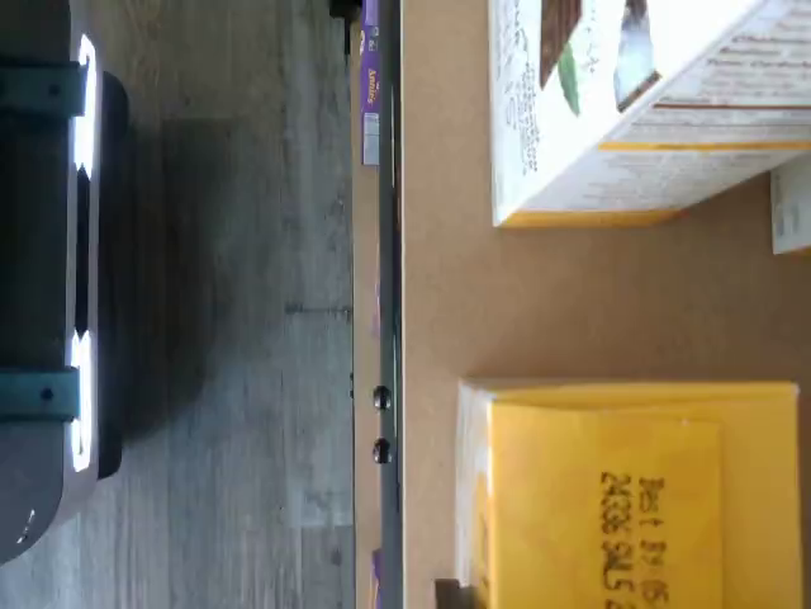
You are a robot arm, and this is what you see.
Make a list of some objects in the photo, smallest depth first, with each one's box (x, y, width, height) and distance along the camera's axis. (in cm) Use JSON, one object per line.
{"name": "white cardboard box", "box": [489, 0, 322, 226], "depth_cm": 14.1}
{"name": "purple box", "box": [360, 0, 20, 166], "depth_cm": 71.4}

